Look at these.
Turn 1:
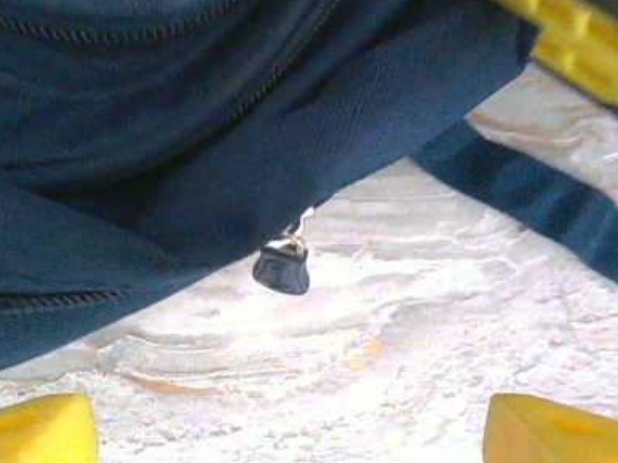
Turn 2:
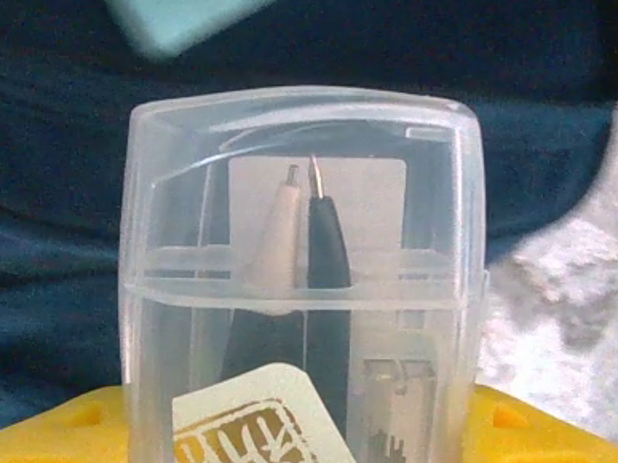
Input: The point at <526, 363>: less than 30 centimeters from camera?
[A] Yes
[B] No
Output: B
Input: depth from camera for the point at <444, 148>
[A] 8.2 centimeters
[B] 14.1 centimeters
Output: A
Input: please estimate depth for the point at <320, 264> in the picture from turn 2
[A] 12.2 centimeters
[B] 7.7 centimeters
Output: B
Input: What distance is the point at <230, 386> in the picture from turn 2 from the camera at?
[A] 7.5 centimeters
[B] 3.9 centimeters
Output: A
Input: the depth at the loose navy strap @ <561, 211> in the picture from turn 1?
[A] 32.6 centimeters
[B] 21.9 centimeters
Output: B
